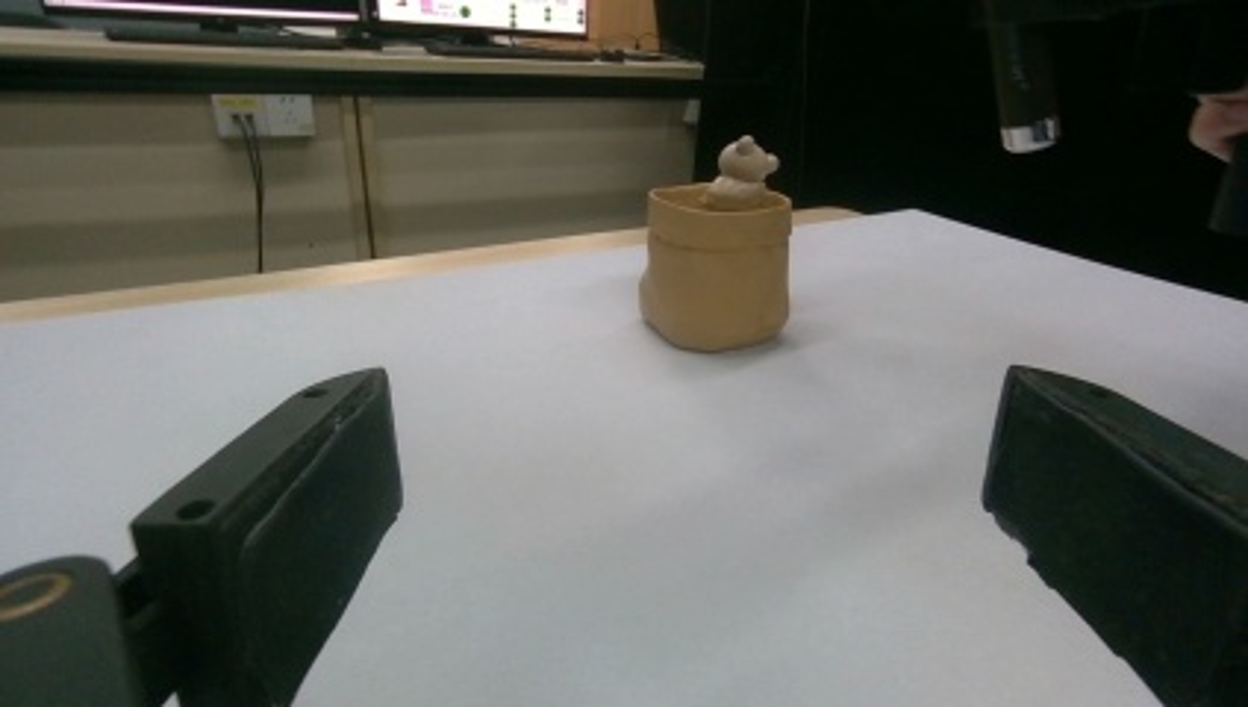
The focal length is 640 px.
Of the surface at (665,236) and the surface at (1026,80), the surface at (1026,80) is higher.
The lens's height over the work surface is 15.4 cm.
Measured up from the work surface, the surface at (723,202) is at 7.1 cm.
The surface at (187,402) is 0.0 cm above the work surface.
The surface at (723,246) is 6.1 cm above the work surface.
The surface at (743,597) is 0.0 cm above the work surface.
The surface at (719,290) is 3.8 cm above the work surface.
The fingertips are 9.7 cm off the work surface.
